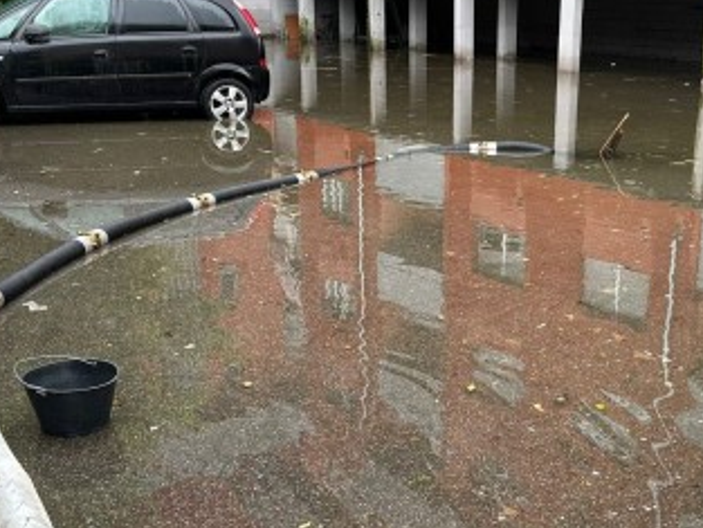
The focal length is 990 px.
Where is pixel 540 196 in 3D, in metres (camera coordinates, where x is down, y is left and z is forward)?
(-0.60, -1.69, 8.71)

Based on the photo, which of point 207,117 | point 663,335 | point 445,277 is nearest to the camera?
point 663,335

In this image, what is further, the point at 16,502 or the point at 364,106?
the point at 364,106

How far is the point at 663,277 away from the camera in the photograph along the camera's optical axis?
634cm

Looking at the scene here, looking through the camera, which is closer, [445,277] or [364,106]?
[445,277]

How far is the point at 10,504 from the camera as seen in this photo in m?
3.62

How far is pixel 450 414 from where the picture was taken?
14.5ft

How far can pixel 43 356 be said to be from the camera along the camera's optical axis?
527cm

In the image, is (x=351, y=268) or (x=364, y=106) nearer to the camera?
(x=351, y=268)

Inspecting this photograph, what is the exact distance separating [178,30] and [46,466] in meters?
9.37

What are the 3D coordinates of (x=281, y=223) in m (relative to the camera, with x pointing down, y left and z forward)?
(-0.31, 0.52, 7.87)

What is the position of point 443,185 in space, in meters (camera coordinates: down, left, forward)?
(-0.74, -0.87, 9.23)

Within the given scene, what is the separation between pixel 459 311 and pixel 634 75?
55.3 ft

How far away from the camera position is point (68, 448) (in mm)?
4238

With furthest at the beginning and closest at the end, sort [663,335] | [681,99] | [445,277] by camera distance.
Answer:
[681,99] > [445,277] > [663,335]

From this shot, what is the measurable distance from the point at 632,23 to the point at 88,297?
74.9 ft

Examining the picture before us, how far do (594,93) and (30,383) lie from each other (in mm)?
14812

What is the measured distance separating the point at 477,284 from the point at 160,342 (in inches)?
79.6

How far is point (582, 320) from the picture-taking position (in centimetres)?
559

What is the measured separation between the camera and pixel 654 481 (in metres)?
3.76

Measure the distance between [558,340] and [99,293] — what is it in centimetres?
282

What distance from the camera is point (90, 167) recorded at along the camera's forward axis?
10.3m

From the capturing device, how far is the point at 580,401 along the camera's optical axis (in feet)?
14.8
